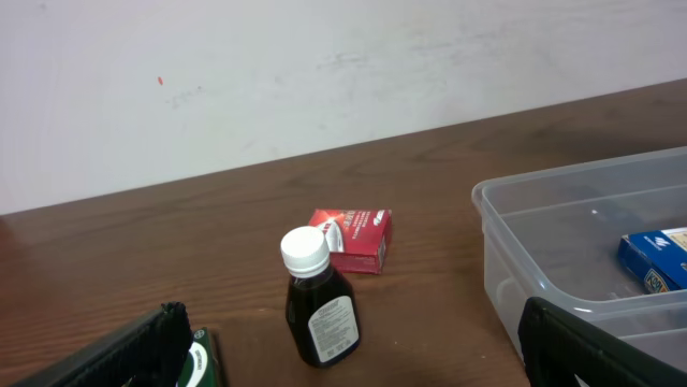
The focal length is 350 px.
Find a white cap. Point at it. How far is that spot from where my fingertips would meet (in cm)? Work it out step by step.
Where the fingertips would meet: at (342, 318), depth ≈ 9.5 cm
White cap: at (304, 243), depth ≈ 22.1 cm
Forward = object depth − fingertip depth = 22.1 − 9.5 = 12.6 cm
Right of the fingertips ≈ -2.6 cm
Down from the fingertips ≈ -0.3 cm
Straight-line distance = √(forward² + right² + down²) = √(12.6² + (-2.6)² + (-0.3)²) = 12.9 cm
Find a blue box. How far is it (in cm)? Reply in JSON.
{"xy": [652, 252], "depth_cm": 26.6}
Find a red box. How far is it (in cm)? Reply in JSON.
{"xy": [356, 229], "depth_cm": 35.0}
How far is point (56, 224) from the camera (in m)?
0.54
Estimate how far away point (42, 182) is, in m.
0.58
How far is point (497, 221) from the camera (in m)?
0.23
